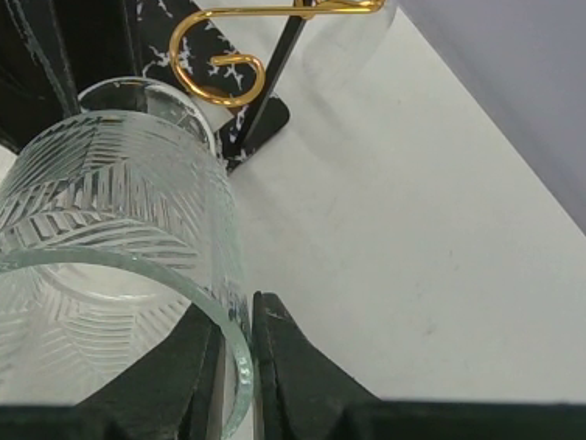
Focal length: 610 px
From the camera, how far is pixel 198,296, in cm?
Close to 12.0 cm.
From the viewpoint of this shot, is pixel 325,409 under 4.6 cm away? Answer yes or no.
No
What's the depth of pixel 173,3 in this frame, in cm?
Somewhere near 61.6 cm.
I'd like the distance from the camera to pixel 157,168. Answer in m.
0.144 m.
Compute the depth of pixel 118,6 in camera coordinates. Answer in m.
That's 0.203 m.
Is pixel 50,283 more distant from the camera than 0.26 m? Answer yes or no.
No
